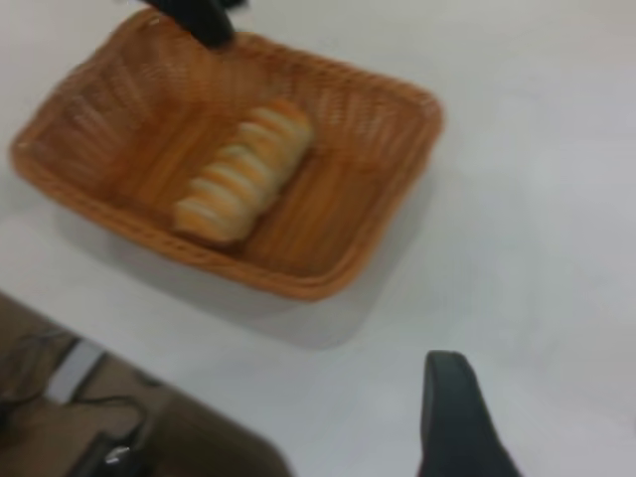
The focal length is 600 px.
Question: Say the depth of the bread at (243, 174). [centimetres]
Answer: ~47.1 cm.

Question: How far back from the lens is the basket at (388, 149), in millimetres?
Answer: ~502 mm.

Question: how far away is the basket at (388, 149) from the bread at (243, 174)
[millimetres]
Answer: ~123 mm.

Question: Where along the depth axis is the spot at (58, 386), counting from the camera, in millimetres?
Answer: ~1295 mm.

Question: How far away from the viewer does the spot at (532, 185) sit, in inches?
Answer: ~20.5 in.

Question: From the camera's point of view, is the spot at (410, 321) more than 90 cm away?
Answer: No.

